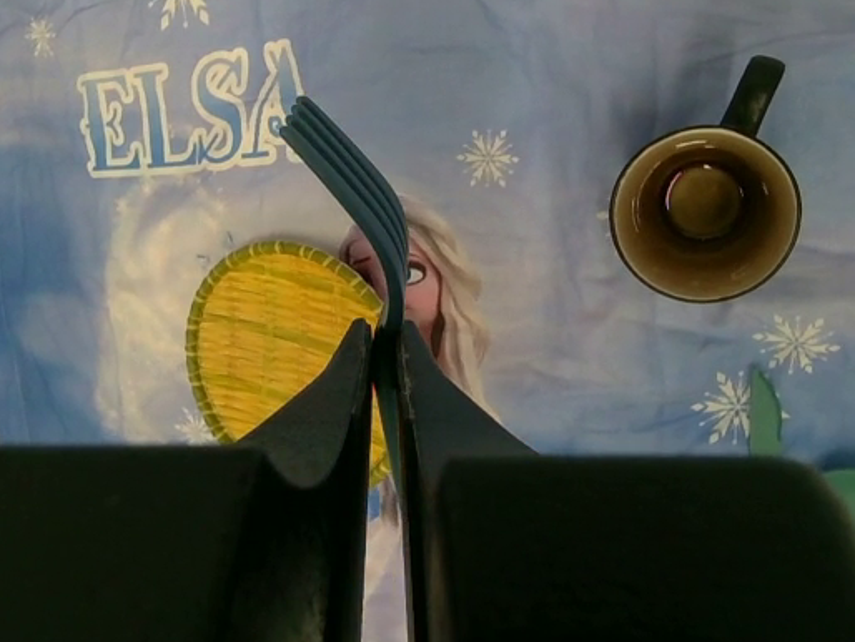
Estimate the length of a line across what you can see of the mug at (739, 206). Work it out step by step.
True span ≈ 6.3 cm
Endpoints: (677, 131), (785, 262)
Span in the image = √((785 - 677)² + (262 - 131)²) = 170 px
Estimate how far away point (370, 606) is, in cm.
8.7
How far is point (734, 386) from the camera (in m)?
0.324
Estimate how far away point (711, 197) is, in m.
0.312
